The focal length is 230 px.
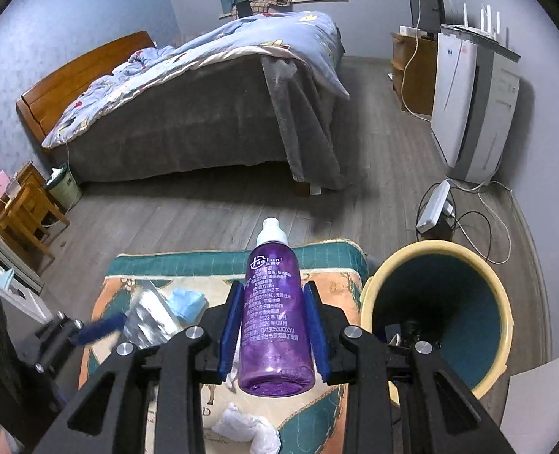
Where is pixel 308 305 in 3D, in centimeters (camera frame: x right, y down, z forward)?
(1.3, 3.7, 10.4)

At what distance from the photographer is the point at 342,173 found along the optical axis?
84.8cm

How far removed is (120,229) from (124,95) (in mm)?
586

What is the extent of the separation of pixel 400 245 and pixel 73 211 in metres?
1.81

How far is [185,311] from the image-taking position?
0.30m

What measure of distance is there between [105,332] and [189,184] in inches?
35.42

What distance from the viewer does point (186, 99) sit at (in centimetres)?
62.9

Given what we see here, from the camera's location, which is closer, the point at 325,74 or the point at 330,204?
the point at 325,74

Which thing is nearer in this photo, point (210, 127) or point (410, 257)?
point (410, 257)

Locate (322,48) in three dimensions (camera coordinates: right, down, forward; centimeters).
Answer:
(14.2, -57.8, 58.3)

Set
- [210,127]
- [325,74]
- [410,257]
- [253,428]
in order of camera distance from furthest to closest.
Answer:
[210,127], [325,74], [410,257], [253,428]

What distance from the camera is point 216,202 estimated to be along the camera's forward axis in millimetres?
857

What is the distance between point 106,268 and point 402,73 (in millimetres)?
1787

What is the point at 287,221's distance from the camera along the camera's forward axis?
0.74 metres

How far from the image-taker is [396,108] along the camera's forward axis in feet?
3.92

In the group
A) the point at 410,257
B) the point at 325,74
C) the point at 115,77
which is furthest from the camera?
the point at 115,77

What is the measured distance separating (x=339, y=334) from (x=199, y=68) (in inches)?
29.45

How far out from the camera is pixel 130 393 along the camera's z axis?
1.87 inches

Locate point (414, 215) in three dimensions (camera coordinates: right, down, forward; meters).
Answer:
(0.435, -0.038, 0.667)

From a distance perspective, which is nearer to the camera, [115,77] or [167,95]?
[167,95]

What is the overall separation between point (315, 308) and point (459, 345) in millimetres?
430

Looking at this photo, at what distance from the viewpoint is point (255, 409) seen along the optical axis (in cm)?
23.3

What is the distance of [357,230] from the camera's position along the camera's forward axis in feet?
2.20
